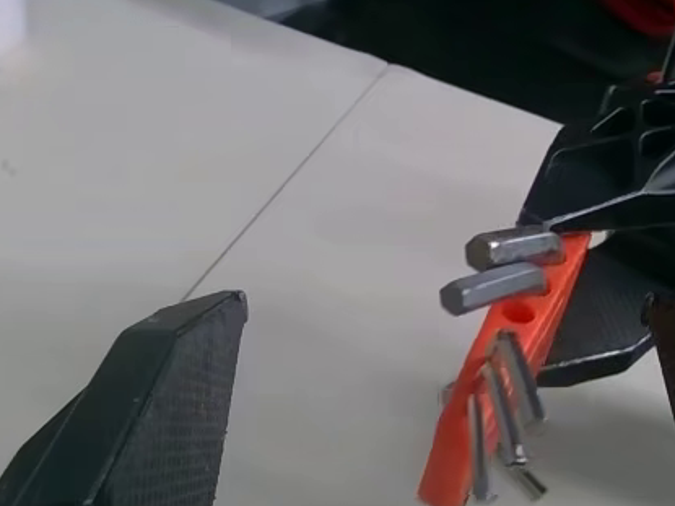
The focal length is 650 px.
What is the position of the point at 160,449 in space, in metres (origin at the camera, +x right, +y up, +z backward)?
(-0.019, -0.021, -0.069)

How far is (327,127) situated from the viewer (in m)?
0.52

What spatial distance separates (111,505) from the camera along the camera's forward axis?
59 millimetres

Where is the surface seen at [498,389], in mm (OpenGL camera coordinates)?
(24, -21, -95)

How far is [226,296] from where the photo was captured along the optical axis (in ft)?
0.32

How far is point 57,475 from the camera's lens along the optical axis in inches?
2.36

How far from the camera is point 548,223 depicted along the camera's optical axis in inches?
3.81

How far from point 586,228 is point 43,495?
8.1cm

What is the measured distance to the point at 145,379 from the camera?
0.229 feet

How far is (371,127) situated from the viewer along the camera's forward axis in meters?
0.54

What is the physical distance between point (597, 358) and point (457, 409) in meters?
0.05

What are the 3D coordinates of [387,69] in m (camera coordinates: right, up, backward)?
(0.054, 0.194, -0.678)

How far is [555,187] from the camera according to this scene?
10.3cm

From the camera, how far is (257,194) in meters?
0.42

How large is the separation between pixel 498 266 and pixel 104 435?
5.7 cm
